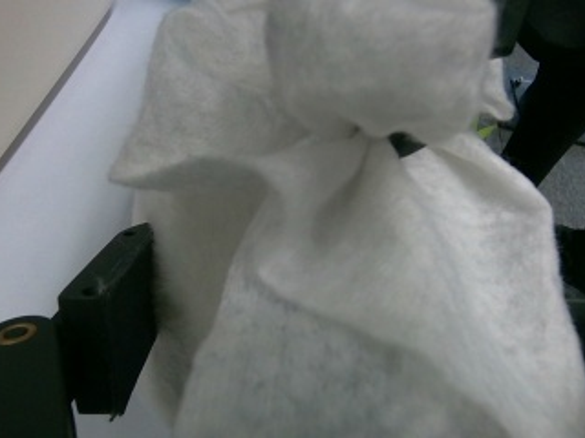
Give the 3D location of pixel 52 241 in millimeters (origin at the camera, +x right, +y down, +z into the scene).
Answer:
(-130, 12, 206)

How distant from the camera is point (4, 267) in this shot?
0.639 feet

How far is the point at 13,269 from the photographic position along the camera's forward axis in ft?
0.640

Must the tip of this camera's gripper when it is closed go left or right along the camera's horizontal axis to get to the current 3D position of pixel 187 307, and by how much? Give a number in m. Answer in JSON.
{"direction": "left", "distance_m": 0.027}

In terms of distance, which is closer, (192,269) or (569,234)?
(192,269)

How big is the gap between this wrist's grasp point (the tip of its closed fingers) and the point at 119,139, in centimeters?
18.1

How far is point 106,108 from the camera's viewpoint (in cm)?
25.5

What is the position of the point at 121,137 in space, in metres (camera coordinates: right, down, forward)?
(-0.109, -0.052, 0.245)

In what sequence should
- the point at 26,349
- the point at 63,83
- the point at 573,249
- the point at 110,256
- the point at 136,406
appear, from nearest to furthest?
the point at 26,349 → the point at 110,256 → the point at 136,406 → the point at 63,83 → the point at 573,249

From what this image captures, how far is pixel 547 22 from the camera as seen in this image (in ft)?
1.094

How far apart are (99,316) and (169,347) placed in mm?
35

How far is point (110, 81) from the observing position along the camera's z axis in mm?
266

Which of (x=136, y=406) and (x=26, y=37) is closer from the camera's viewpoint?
(x=136, y=406)

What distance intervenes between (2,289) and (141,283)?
0.494 ft

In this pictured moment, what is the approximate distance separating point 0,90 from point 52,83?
4.5 centimetres

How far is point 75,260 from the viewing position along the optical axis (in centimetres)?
20.3

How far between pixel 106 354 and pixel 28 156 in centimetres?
21.1

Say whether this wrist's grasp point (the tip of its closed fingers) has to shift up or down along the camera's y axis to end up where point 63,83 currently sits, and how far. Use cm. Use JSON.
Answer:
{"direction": "up", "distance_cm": 10.0}

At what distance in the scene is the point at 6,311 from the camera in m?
0.185

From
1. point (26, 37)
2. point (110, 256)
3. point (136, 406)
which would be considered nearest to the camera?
point (110, 256)

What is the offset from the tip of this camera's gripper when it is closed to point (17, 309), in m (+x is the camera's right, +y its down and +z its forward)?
(-0.138, 0.037, 0.072)

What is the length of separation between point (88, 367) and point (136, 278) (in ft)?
0.071

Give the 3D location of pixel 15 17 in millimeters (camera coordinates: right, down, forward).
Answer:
(-146, -107, 198)

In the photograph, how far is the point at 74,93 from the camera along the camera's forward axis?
0.256 metres

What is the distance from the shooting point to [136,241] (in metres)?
0.092

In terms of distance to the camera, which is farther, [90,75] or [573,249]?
[573,249]

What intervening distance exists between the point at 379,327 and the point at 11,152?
0.253 meters
